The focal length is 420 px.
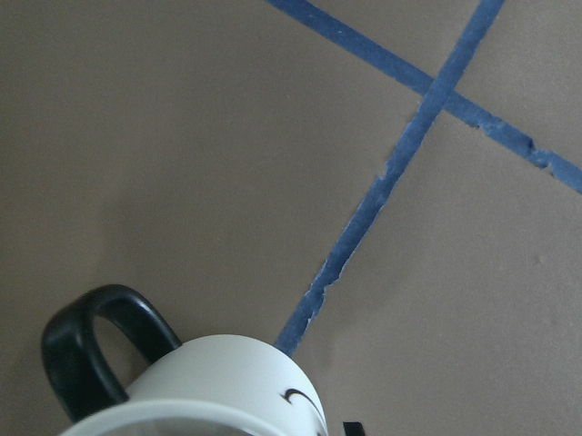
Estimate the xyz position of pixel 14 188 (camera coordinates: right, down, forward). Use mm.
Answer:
(-124, -14, 189)

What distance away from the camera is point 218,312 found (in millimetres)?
191

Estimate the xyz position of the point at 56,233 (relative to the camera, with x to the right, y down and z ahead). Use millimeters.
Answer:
(-105, 6, 189)

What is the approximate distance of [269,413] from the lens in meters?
0.15

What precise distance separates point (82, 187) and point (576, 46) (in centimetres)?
23.5

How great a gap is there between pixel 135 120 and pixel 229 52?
0.05 metres

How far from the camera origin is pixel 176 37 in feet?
0.62

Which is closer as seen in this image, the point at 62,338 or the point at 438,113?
the point at 62,338

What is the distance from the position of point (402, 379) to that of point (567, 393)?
78mm

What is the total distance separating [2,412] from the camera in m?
0.19

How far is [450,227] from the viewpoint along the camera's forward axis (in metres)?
0.19

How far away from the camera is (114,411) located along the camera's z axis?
140 millimetres

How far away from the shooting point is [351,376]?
0.19 metres

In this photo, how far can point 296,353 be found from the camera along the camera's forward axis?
19.1cm

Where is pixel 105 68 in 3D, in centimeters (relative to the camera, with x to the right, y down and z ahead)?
(-8.4, -6.8, 19.0)

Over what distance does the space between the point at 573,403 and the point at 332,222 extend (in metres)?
0.14

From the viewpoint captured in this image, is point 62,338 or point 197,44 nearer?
point 62,338

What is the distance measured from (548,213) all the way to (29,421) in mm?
254

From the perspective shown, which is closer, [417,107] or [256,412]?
[256,412]

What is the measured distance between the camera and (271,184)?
0.19m

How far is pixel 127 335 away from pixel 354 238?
109 mm
